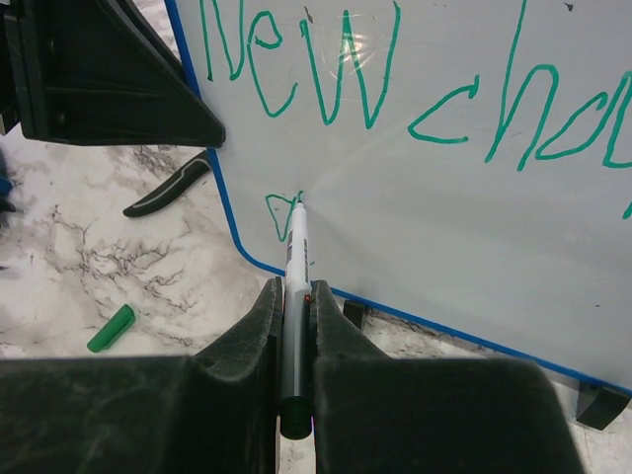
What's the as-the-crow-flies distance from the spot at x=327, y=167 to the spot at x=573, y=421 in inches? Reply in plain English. The direct distance between the spot at x=327, y=167 and the spot at x=573, y=421 works out to 7.9 in.
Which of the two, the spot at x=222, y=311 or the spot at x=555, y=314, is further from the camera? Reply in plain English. As for the spot at x=222, y=311 and the spot at x=555, y=314, the farther away is the spot at x=222, y=311.
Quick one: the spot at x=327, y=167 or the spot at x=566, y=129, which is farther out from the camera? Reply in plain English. Of the spot at x=566, y=129 and the spot at x=327, y=167, the more distant from the viewpoint is the spot at x=327, y=167.
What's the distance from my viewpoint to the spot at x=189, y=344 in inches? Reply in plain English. Seen from the camera, the spot at x=189, y=344 lies at a depth of 11.3 in.
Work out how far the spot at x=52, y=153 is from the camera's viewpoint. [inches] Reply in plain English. Judging by eye, the spot at x=52, y=153 is 16.0 in from the camera.
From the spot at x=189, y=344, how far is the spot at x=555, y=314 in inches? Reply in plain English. The distance from the spot at x=189, y=344 to the spot at x=555, y=314 is 9.4 in.
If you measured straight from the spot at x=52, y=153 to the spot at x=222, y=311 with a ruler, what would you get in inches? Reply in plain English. The spot at x=52, y=153 and the spot at x=222, y=311 sit about 11.0 in from each other.
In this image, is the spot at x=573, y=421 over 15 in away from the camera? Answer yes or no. No.
